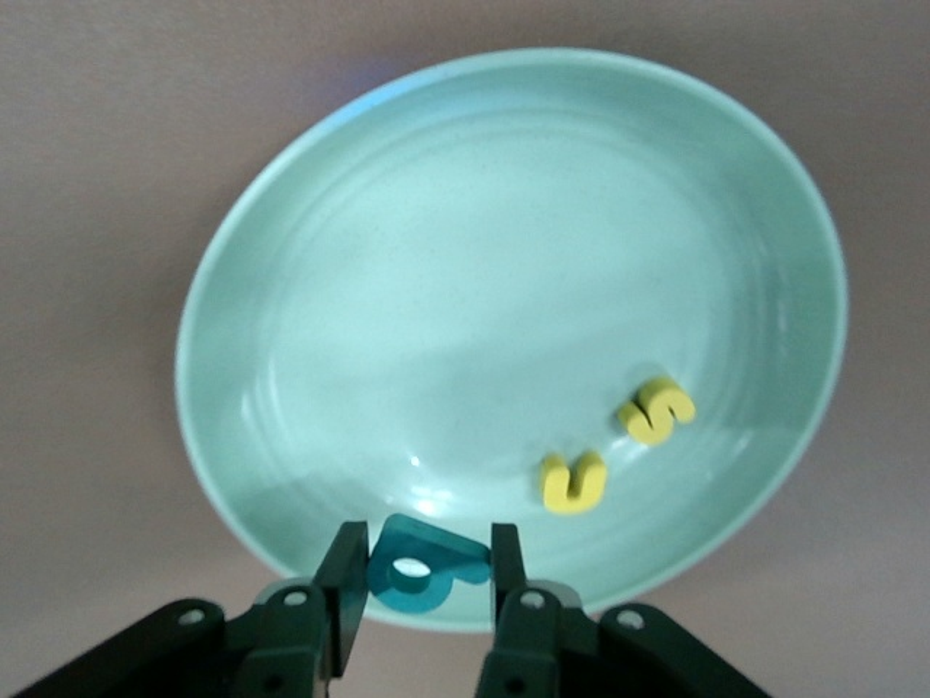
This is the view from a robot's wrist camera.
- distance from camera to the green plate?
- 6.8 inches
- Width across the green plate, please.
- 7.5 inches
